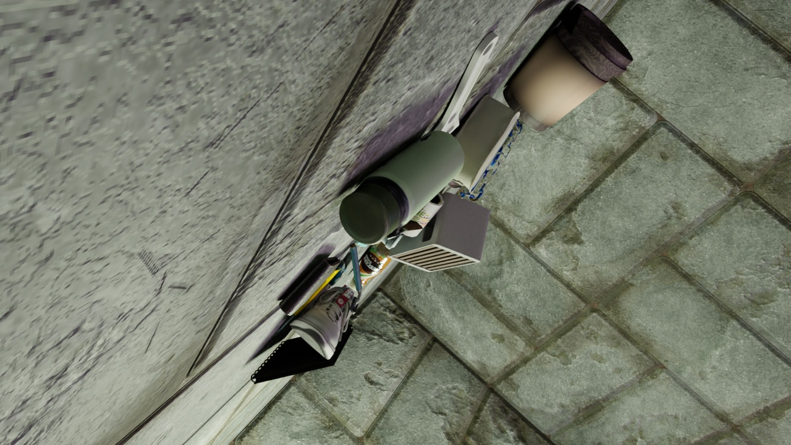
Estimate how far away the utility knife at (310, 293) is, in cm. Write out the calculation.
Edges: (343, 265), (281, 328)
Physical size parallel to the image plane: about 16.1 cm
Size in the image = sqrt((343 - 281)^2 + (328 - 265)^2) = 88 px
Focal length: about 570 px
Depth = focal length * physical size / size in the image = 570 * 16.1 / 88 = 104.3 cm
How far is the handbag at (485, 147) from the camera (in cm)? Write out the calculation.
Edges: (503, 103), (454, 181)
Physical size parallel to the image plane: about 18.2 cm
Size in the image = sqrt((503 - 454)^2 + (181 - 103)^2) = 92 px
Depth = focal length * physical size / size in the image = 570 * 18.2 / 92 = 112.8 cm
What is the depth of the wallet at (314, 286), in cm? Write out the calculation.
Edges: (337, 258), (284, 313)
Physical size parallel to the image plane: about 11.8 cm
Size in the image = sqrt((337 - 284)^2 + (313 - 258)^2) = 76 px
Depth = focal length * physical size / size in the image = 570 * 11.8 / 76 = 88.5 cm
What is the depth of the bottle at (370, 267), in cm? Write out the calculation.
Edges: (353, 278), (388, 249)
Physical size parallel to the image plane: about 11.1 cm
Size in the image = sqrt((388 - 353)^2 + (278 - 249)^2) = 45 px
Depth = focal length * physical size / size in the image = 570 * 11.1 / 45 = 140.6 cm
